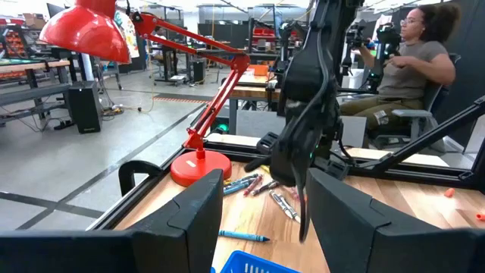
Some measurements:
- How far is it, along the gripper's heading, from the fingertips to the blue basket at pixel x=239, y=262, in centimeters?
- 14.4 cm
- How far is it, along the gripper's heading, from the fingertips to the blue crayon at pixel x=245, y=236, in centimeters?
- 23.4 cm
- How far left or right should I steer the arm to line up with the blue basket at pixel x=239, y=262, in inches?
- Left by 0.6 in
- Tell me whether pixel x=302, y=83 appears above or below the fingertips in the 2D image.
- Above
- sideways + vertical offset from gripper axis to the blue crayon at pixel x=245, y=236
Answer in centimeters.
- Left by 0.9 cm / down by 23.9 cm
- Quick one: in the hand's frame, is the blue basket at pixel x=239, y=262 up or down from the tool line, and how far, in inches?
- Down by 7.9 in
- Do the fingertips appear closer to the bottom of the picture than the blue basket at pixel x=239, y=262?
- No
